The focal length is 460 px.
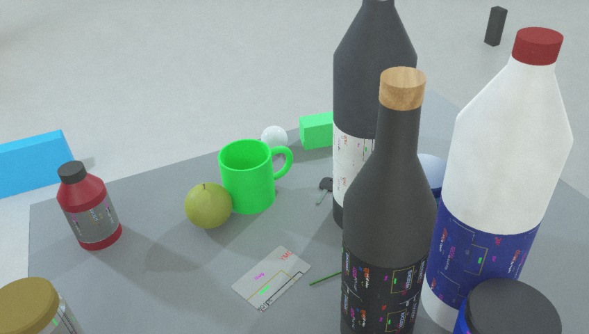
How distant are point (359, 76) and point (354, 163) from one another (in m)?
0.11

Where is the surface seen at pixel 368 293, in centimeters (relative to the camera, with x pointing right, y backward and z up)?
(6.4, -39.9, -11.0)

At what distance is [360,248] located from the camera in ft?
1.22

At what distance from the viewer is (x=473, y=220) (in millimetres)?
389

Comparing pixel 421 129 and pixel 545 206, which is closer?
pixel 545 206

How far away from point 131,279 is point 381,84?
0.41 meters

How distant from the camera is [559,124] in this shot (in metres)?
0.34

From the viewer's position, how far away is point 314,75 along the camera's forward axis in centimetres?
272.3

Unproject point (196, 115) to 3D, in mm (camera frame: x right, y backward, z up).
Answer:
(-518, -2435, 271)

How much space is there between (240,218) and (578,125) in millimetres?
2135

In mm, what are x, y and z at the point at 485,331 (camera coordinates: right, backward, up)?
(150, -358, -128)

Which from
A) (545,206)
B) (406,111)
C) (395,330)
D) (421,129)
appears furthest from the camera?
(421,129)

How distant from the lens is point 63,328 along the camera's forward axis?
39.2cm

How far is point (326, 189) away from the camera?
2.194 ft

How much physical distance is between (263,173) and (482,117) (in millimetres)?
321

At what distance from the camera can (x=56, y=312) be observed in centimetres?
38.9

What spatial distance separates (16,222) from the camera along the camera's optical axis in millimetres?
1865

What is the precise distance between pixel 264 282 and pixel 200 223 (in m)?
0.12

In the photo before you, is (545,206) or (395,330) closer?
(545,206)

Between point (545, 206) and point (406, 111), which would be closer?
point (406, 111)

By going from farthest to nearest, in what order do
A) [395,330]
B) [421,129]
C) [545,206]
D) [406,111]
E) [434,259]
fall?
[421,129] > [434,259] > [395,330] > [545,206] > [406,111]

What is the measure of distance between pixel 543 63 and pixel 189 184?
51.4 centimetres

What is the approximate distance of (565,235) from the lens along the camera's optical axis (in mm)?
582
